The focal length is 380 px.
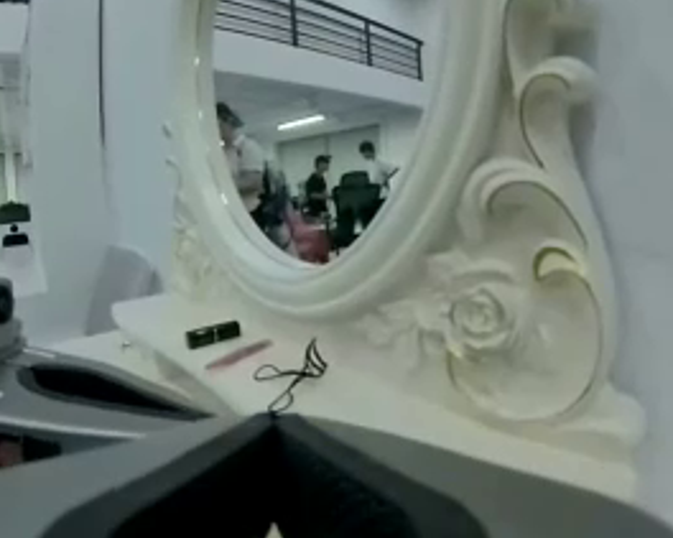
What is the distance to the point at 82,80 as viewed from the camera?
1052 millimetres

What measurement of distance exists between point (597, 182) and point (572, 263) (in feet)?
0.226

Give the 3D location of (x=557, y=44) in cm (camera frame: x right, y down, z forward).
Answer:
(15.3, -14.5, 22.0)

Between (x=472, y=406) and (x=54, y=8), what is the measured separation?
5.246 feet

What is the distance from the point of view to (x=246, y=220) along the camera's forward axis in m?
0.541

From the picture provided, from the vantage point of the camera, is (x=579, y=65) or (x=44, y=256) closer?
(x=579, y=65)

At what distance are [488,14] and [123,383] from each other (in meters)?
0.300

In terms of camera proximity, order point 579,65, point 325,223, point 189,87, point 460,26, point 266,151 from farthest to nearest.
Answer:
1. point 189,87
2. point 266,151
3. point 325,223
4. point 460,26
5. point 579,65

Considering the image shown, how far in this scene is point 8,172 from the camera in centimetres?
340.5

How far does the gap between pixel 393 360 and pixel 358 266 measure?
0.308 feet

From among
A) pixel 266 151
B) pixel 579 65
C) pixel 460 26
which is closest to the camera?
pixel 579 65

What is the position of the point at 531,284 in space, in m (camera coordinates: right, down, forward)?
(0.135, 0.012, 0.259)

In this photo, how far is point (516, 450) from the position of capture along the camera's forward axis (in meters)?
0.270

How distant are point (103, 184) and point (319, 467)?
1.374 metres

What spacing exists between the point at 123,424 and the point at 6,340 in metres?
0.077

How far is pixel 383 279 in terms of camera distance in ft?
1.094

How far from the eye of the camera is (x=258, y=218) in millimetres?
522

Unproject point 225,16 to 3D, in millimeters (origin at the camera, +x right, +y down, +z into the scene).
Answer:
(-170, -402, 516)

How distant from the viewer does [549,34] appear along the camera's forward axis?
215 mm

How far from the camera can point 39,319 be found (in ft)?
3.563

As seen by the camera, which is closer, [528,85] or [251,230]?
[528,85]

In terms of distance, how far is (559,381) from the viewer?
25.2cm
